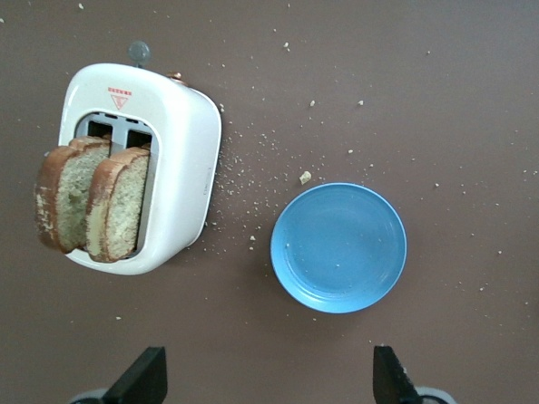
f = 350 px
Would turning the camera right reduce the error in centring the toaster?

no

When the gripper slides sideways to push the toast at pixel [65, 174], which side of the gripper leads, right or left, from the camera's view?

left

